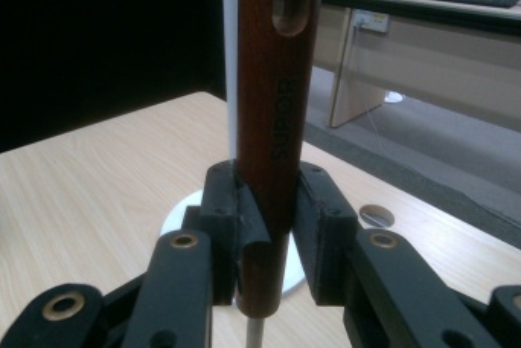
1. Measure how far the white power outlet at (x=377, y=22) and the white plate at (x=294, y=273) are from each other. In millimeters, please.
1622 millimeters or so.
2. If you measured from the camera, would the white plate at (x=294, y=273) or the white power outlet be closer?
Closer: the white plate
